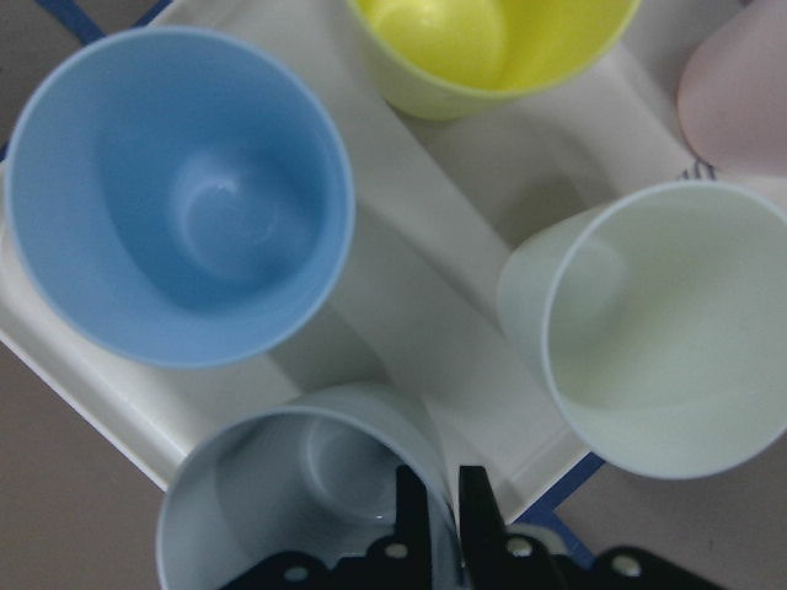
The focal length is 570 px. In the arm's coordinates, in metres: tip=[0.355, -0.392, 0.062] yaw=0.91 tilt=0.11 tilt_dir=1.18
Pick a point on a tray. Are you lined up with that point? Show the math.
Tray: at (451, 193)
Going straight down, the gripper lands at: (441, 501)
Offset right in the image ≈ 0.015 m
Offset up in the image ≈ 0.091 m
Image right, in the arm's axes = (cos(yaw), sin(yaw)) = (cos(0.91), sin(0.91)) = (0.614, 0.790)
Image up, in the arm's axes = (-sin(yaw), cos(yaw)) = (-0.790, 0.614)
Move = offset right × image right + offset up × image up = 0.015 × (0.614, 0.790) + 0.091 × (-0.790, 0.614) = (-0.063, 0.068) m
Goal = tip + move = (0.355, -0.392) + (-0.063, 0.068) = (0.292, -0.324) m
Distance to move = √((-0.063)² + 0.068²) = 0.093 m
Lined up (within 0.02 m)? 0.093 ≥ 0.02, so no
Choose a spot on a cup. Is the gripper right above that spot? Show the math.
Cup: at (181, 205)
Going straight down, the gripper lands at: (441, 501)
Offset right in the image ≈ -0.080 m
Offset up in the image ≈ 0.087 m
Image right, in the arm's axes = (cos(yaw), sin(yaw)) = (cos(0.91), sin(0.91)) = (0.614, 0.790)
Image up, in the arm's axes = (-sin(yaw), cos(yaw)) = (-0.790, 0.614)
Move = offset right × image right + offset up × image up = -0.080 × (0.614, 0.790) + 0.087 × (-0.790, 0.614) = (-0.118, -0.010) m
Goal = tip + move = (0.355, -0.392) + (-0.118, -0.010) = (0.237, -0.402) m
Distance to move = √((-0.118)² + (-0.010)²) = 0.118 m
Lined up (within 0.02 m)? 0.118 ≥ 0.02, so no
